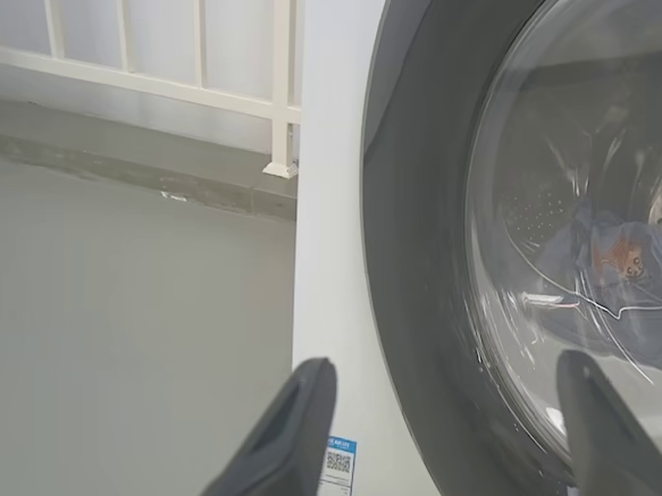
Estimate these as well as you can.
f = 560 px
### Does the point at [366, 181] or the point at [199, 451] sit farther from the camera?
The point at [199, 451]

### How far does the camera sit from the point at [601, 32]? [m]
0.363 m

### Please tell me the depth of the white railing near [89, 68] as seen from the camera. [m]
1.350 m

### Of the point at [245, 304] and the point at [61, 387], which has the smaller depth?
The point at [61, 387]

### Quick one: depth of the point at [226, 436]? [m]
0.765 m

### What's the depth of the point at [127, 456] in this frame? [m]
0.739 m

